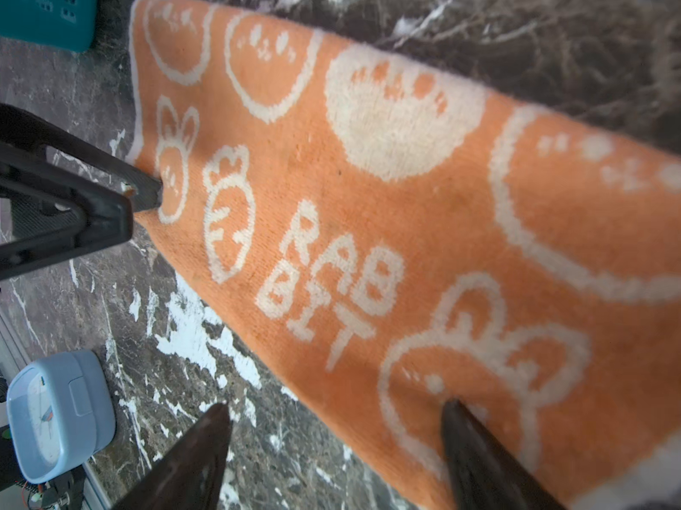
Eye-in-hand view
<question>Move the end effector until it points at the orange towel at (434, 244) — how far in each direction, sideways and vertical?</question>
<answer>Right by 1.3 inches / up by 1.9 inches</answer>
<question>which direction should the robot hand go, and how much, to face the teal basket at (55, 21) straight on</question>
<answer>Left by 7.7 inches / up by 5.3 inches</answer>
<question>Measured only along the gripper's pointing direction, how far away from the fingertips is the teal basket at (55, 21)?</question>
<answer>7.6 inches</answer>
